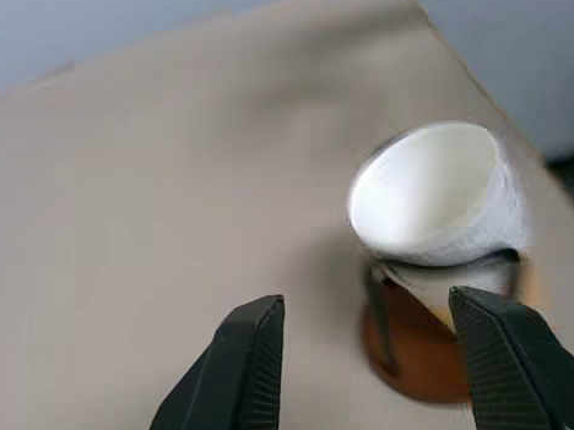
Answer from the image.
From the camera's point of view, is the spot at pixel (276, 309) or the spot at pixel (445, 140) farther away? the spot at pixel (445, 140)
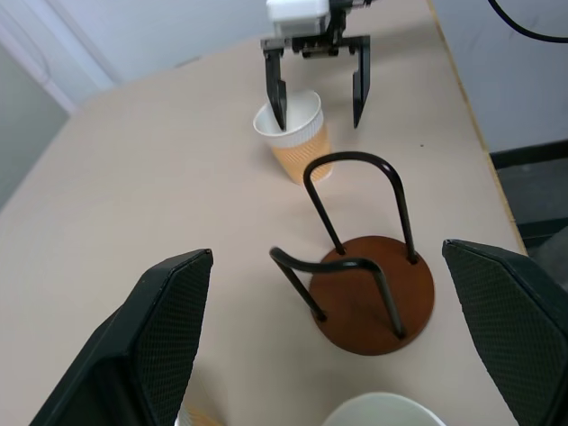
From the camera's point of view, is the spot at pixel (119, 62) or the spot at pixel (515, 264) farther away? the spot at pixel (119, 62)
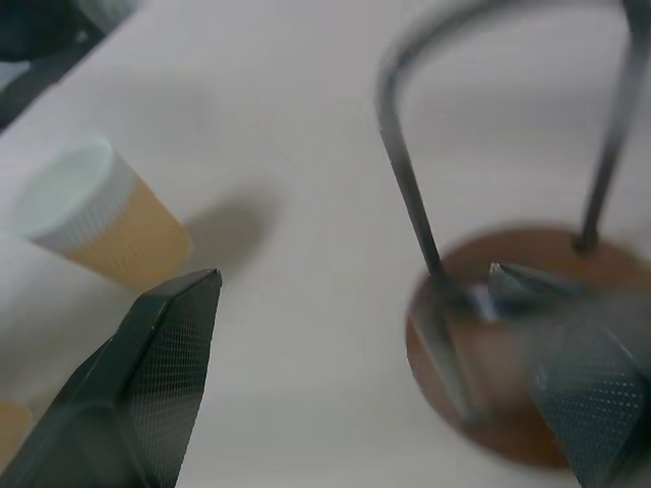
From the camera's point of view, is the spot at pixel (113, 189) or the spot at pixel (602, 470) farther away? the spot at pixel (113, 189)
